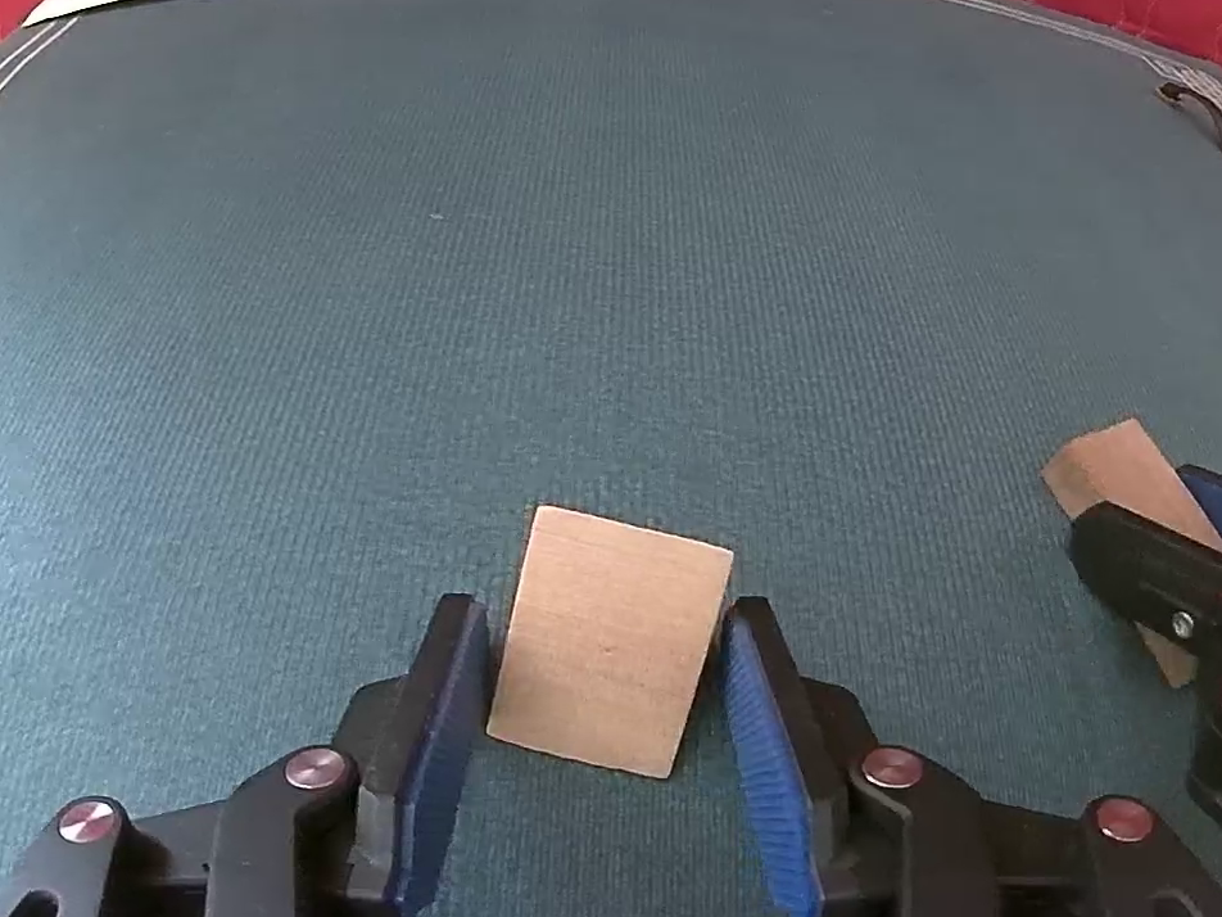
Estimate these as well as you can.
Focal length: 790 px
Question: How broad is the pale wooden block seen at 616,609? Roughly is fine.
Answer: 1 in

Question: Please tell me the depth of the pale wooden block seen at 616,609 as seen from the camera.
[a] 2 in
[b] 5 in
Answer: b

